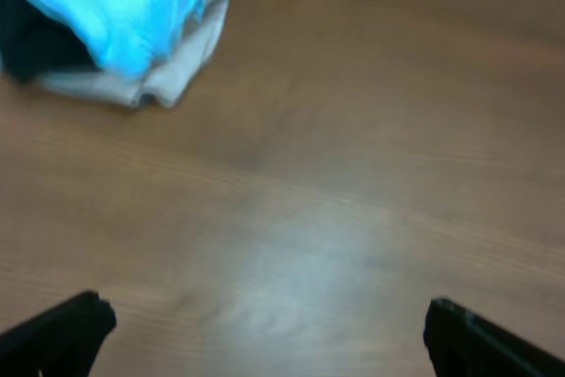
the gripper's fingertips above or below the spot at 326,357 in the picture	above
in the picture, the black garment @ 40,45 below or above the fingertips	above
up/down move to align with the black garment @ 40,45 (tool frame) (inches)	up: 2.0
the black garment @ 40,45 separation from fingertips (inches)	16.4
